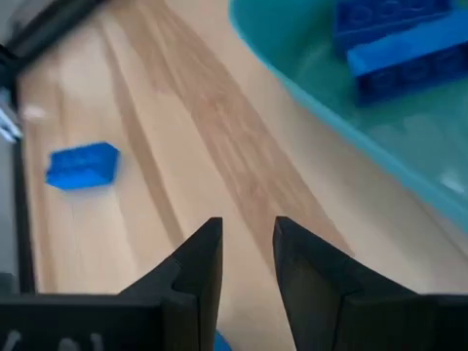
Q1. Length of the blue block at (83, 166) (longest side)? Answer in cm.
A1. 6.6 centimeters.

Q2. How wide is the blue block at (83, 166), for grasping purposes? Answer in cm.
A2. 3.6 centimeters.

Q3. Compute the depth of the lighter teal tray in camera coordinates. Answer in cm.
A3. 16.9 centimeters.

Q4. How far off is the blue block at (83, 166) from the lighter teal tray at (443, 136)? Answer in cm.
A4. 25.2 centimeters.

Q5. Depth estimate for the blue block at (83, 166), please. Answer in cm.
A5. 26.4 centimeters.

